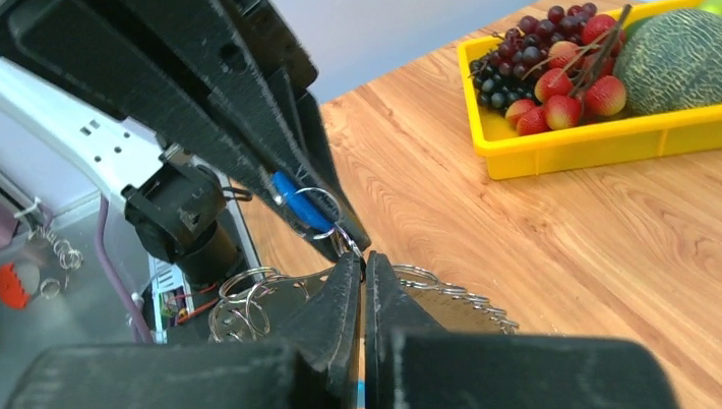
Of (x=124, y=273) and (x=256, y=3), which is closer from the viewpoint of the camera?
(x=256, y=3)

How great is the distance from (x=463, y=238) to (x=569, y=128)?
16.4 cm

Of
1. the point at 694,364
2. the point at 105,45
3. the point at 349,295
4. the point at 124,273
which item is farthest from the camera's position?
the point at 124,273

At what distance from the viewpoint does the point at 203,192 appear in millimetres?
416

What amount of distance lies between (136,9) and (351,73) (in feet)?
2.198

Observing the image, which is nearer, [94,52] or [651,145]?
[94,52]

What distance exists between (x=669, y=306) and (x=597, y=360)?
40.5 cm

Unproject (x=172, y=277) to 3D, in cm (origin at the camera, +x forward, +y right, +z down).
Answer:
(52.9, -23.0, 8.9)

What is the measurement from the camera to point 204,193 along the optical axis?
41.7 centimetres

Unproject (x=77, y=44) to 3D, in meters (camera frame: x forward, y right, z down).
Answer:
(0.121, -0.079, -0.045)

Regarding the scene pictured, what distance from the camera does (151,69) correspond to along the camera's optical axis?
0.434 feet

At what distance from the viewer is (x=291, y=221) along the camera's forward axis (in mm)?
159

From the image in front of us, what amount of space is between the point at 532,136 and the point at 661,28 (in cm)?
15.9

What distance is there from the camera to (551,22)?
1.768 feet

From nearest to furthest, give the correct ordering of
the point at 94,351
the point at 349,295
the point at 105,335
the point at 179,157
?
the point at 94,351 → the point at 349,295 → the point at 179,157 → the point at 105,335

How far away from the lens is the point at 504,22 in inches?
29.84

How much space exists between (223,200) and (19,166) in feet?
1.376

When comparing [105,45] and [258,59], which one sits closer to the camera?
[105,45]

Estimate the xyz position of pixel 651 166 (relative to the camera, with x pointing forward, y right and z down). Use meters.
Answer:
(0.460, 0.309, -0.041)

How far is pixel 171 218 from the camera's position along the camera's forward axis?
0.394m

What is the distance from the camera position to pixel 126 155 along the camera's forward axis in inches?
15.57

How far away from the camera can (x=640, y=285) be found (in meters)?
0.373

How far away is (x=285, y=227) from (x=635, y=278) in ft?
1.230
